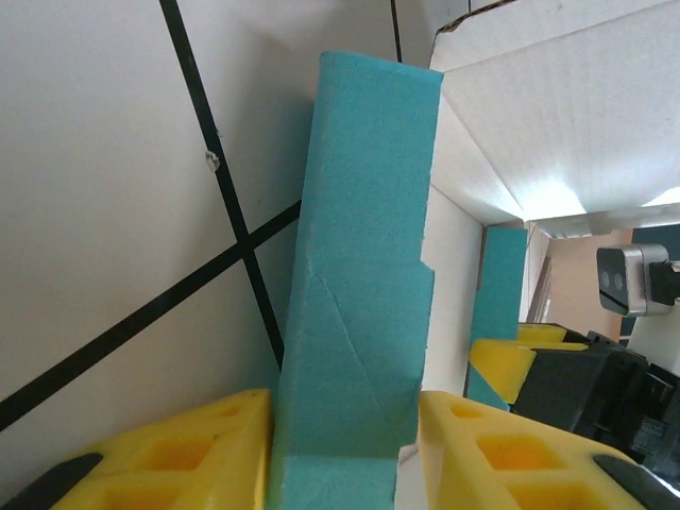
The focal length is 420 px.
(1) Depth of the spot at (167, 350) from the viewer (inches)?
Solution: 3.3 in.
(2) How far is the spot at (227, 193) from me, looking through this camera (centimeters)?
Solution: 9.2 cm from the camera.
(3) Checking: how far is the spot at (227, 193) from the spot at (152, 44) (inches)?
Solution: roughly 1.2 in
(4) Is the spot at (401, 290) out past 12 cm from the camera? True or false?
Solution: false
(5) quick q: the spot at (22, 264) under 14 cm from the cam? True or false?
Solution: true
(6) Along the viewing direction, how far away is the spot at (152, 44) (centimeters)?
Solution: Roughly 7.4 cm from the viewpoint.
